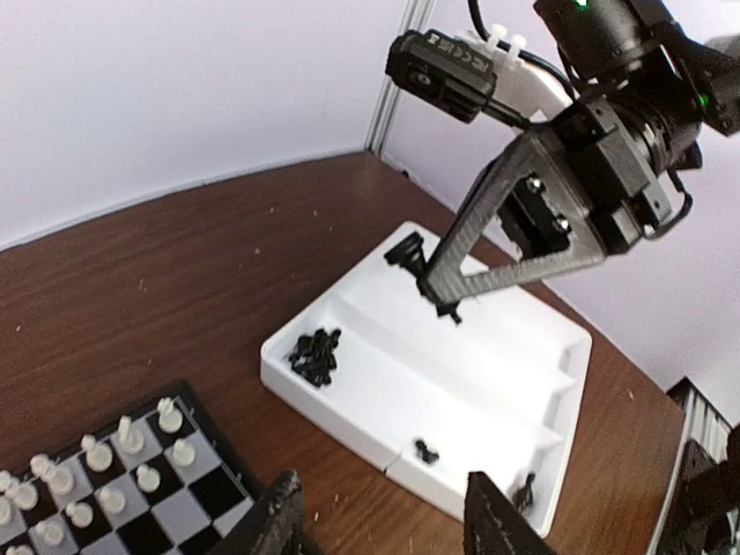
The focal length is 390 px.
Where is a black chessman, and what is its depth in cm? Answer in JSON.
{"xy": [312, 359], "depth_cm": 33.6}
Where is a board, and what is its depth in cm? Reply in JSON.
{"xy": [199, 502], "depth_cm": 21.9}
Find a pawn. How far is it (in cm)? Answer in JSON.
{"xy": [170, 416], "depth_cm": 25.0}
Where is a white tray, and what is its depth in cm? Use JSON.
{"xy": [487, 387], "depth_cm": 33.9}
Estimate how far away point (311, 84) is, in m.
0.554
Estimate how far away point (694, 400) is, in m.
0.456
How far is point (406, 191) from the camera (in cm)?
62.3
